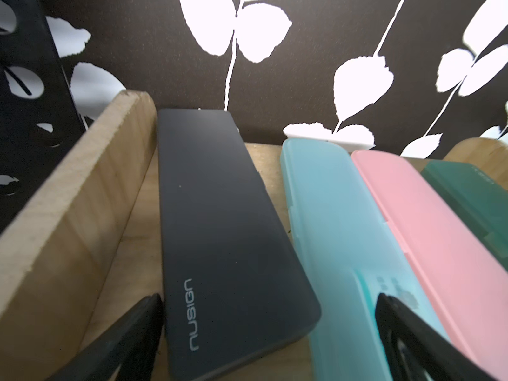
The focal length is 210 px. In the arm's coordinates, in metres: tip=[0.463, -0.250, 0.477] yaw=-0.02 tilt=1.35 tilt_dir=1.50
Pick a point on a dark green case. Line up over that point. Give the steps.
Dark green case: pixel (492, 207)
Spot straight below the gripper: (272, 307)
Error right in the image ~ 0.207 m
Error up in the image ~ 0.097 m
Image right, in the arm's axes = (cos(yaw), sin(yaw)) = (cos(-0.02), sin(-0.02)) = (1.000, -0.020)
Image up, in the arm's axes = (-sin(yaw), cos(yaw)) = (0.020, 1.000)
Move = error right * image right + error up * image up = 0.207 * (1.000, -0.020) + 0.097 * (0.020, 1.000) = (0.209, 0.093) m
New position = tip + move = (0.463, -0.250) + (0.209, 0.093) = (0.672, -0.157) m
Length of the move = sqrt(0.209**2 + 0.093**2) = 0.229 m
Lined up before moving (within 0.02 m)? 0.229 >= 0.02, so no
